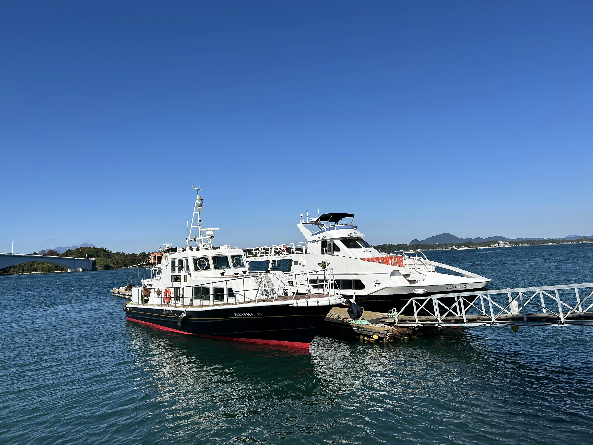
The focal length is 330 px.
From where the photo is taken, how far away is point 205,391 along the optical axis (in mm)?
12531

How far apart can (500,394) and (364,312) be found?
1169 cm

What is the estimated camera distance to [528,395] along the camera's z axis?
10.9m

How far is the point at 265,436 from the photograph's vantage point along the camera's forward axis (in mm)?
9336

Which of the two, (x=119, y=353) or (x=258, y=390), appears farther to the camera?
(x=119, y=353)

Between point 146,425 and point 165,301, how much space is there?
12.6 meters

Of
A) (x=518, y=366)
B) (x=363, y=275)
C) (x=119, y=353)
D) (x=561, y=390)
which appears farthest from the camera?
(x=363, y=275)

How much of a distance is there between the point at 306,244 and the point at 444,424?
19762 mm

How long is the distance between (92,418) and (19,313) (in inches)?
1237

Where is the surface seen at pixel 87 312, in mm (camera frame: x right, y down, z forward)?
(-20997, 9059, 33094)

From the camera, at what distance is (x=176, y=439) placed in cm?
944

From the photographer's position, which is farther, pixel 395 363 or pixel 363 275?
pixel 363 275

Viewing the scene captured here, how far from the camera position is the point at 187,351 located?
1756 centimetres

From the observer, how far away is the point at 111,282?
7469cm

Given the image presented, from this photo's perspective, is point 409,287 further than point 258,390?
Yes

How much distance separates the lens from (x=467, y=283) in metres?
19.6

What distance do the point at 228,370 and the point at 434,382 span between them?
8.41 metres

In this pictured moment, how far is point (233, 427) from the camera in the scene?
9844 millimetres

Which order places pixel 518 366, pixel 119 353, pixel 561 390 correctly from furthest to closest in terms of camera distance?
1. pixel 119 353
2. pixel 518 366
3. pixel 561 390

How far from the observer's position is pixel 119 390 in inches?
513

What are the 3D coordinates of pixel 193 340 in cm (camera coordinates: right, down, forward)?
(-609, 692, 1938)

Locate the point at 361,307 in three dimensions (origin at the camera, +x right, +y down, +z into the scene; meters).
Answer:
(4.10, 5.36, 20.84)

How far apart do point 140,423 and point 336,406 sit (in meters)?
6.30
